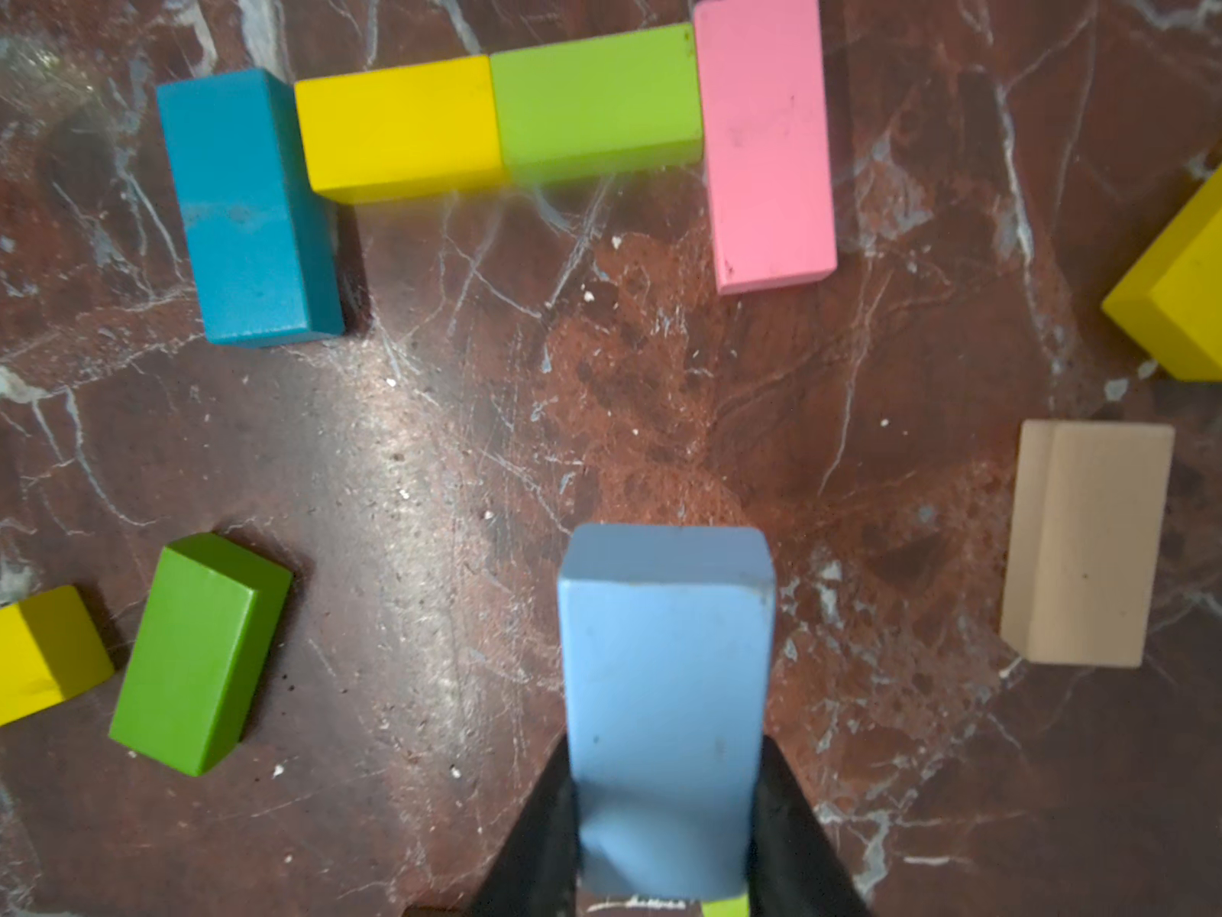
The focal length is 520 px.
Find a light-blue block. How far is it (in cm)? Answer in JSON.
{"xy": [665, 597], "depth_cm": 6.7}
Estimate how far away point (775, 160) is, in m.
0.12
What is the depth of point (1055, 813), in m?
0.16
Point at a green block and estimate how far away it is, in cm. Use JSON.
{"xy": [217, 597], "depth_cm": 14.4}
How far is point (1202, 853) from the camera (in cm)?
15.7
